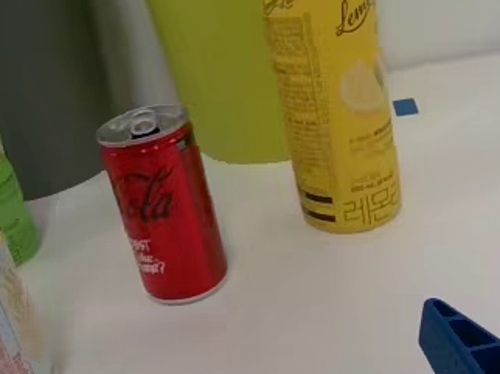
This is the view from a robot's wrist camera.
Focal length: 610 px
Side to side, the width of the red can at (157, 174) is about 4.9 cm.
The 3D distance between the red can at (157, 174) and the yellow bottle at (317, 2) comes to 12.2 cm.
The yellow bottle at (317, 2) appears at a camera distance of 31.6 cm.
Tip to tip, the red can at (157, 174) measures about 11.4 cm.
